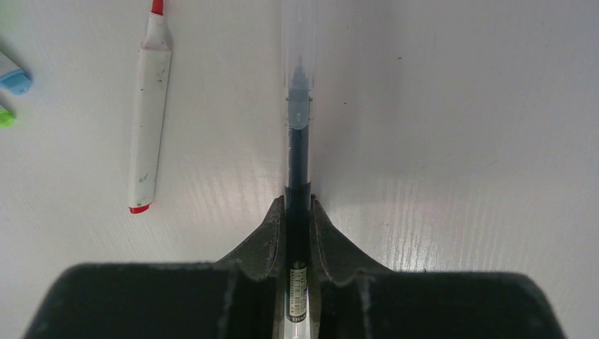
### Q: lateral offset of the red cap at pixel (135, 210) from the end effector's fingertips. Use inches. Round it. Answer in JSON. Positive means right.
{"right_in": -3}

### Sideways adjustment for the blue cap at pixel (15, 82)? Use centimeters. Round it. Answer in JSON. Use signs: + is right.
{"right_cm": -14}

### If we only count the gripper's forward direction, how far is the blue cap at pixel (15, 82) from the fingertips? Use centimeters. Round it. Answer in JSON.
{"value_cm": 4}

